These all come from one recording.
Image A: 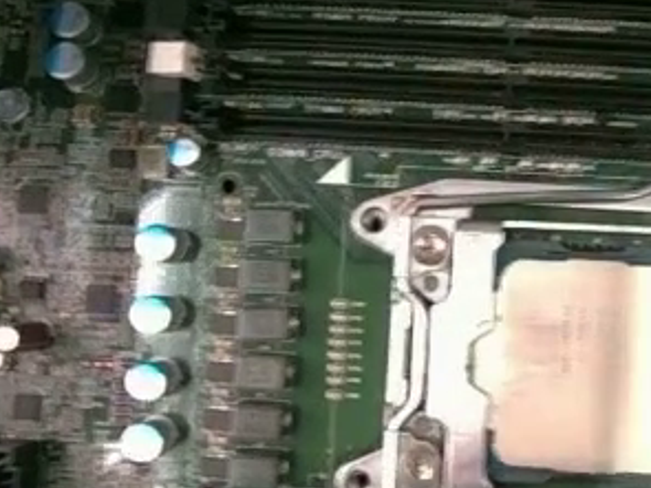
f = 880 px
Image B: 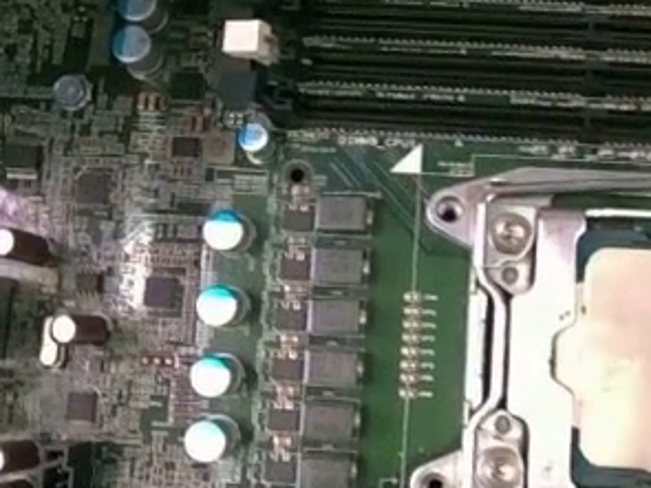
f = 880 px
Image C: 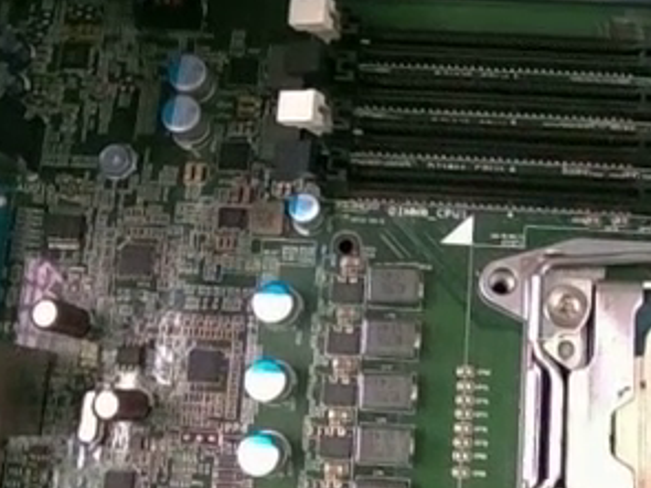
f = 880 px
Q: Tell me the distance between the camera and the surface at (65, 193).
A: 193 mm
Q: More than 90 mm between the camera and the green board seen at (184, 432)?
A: yes
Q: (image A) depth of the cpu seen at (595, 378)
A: 175 mm
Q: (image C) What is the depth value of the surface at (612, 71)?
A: 180 mm
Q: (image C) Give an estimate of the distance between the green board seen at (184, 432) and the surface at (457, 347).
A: 57 mm
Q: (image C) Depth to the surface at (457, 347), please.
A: 174 mm
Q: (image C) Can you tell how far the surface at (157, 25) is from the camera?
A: 199 mm
